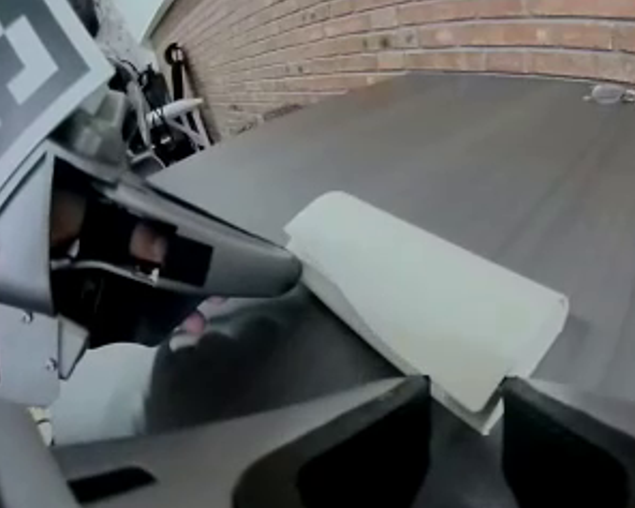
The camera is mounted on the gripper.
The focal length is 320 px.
How far apart are pixel (309, 230) and the case located at (417, 281) in real space, point to point? Use a full sentence.
Answer:
Measured in 3D, the distance from pixel (309, 230) to the case located at (417, 281) is 3.4 inches.
Tell me how far into the scene the case located at (417, 281) sits, measured from the camera. Use a full sentence.
Answer:
From the lens, the case located at (417, 281) is about 5.4 inches away.
From where this photo was taken, how far away is pixel (237, 76)? Use a full sentence.
Answer:
The camera's distance to pixel (237, 76) comes out to 69.5 inches.
Camera-to-pixel (305, 9) range? Use a full sentence.
Answer:
The estimated depth of pixel (305, 9) from the camera is 39.0 inches.
